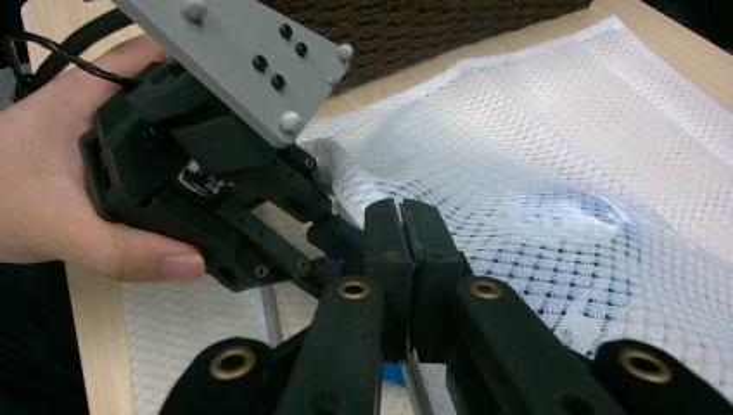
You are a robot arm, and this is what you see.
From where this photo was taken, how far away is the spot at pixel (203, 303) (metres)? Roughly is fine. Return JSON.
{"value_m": 0.22}
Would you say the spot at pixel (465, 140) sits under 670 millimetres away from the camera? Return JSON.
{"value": true}
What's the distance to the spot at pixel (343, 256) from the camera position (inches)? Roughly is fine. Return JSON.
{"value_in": 8}
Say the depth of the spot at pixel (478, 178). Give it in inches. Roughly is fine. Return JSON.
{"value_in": 10}
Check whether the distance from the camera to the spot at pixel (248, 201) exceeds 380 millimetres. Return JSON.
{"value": false}
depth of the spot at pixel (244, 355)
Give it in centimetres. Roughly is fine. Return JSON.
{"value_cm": 6}
